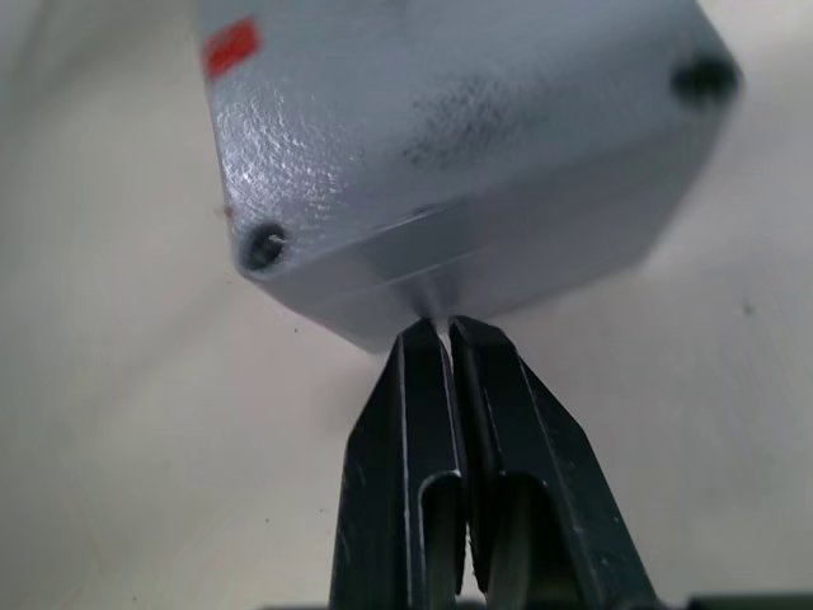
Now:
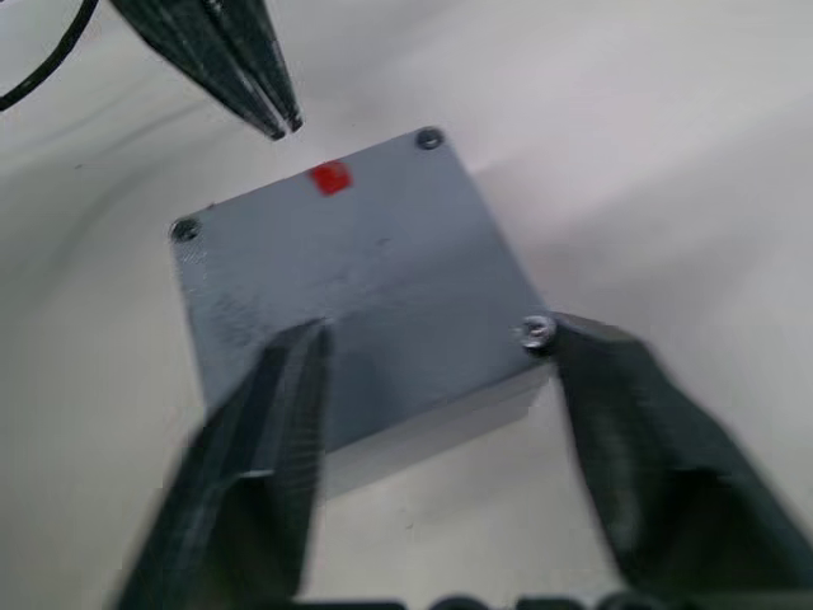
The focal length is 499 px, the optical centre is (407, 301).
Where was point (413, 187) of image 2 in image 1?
out of view
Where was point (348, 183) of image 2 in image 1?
out of view
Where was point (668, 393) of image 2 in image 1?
on the gripper
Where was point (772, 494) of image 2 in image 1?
on the gripper
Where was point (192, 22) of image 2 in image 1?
out of view
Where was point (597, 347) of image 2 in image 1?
on the gripper
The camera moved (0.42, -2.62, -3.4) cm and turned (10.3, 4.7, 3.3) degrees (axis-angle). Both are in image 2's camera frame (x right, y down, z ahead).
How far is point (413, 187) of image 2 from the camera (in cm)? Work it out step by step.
Match in image 1: out of view, so can't triangulate
Depth ≈ 13.0 cm
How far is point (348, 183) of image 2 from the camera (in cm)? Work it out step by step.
Match in image 1: out of view, so can't triangulate
Depth ≈ 13.1 cm
